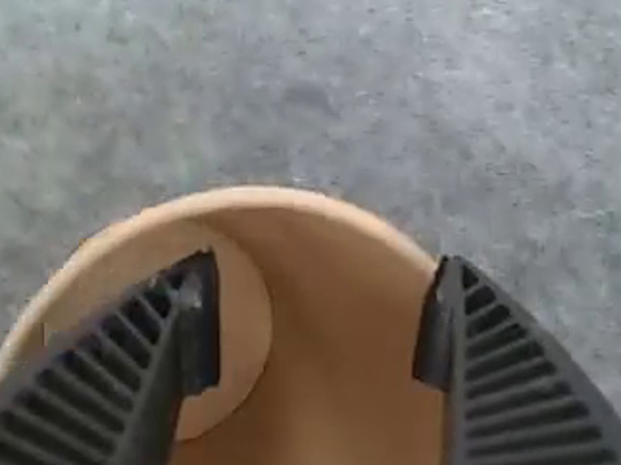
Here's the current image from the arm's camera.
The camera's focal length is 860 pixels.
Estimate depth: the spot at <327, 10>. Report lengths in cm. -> 25.2 cm.
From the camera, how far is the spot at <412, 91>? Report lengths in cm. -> 24.1 cm.
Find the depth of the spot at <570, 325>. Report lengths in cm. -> 21.8 cm.
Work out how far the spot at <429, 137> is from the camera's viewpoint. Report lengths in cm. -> 23.6 cm.
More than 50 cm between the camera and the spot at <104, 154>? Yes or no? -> No.
